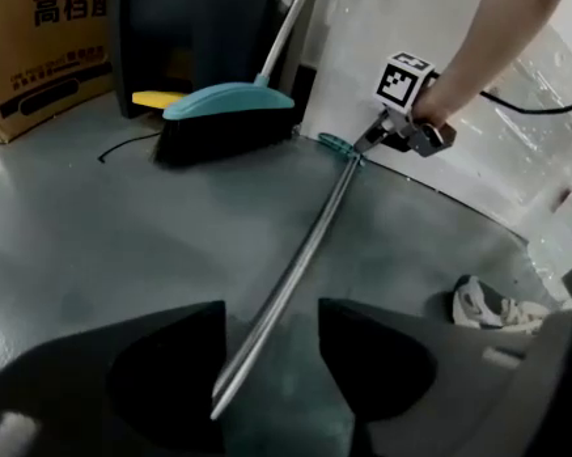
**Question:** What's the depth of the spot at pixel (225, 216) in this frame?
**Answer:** roughly 22.2 centimeters

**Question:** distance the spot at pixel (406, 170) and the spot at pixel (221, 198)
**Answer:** roughly 43.2 centimeters

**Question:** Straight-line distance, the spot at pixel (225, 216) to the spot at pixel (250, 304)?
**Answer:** roughly 10.5 centimeters

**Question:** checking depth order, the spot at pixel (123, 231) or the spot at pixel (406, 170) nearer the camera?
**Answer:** the spot at pixel (123, 231)

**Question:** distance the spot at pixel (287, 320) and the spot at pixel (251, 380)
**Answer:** roughly 5.7 centimeters

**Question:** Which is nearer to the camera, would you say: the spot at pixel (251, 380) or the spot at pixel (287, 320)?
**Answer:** the spot at pixel (251, 380)

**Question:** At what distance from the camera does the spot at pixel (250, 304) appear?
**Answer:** roughly 16.7 centimeters

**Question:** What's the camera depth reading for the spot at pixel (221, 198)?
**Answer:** roughly 23.8 centimeters

